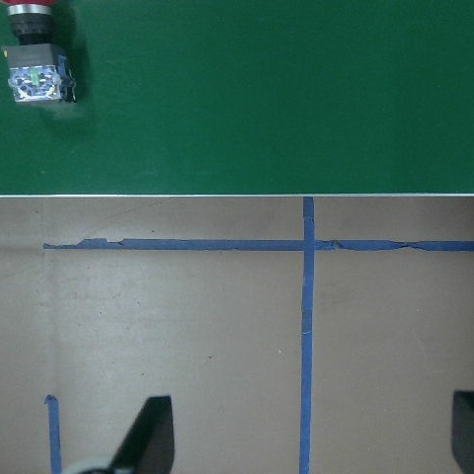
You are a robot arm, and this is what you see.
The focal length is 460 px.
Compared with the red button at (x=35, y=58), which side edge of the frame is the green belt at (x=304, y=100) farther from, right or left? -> Left.
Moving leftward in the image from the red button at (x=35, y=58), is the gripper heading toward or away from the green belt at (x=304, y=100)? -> Away from.
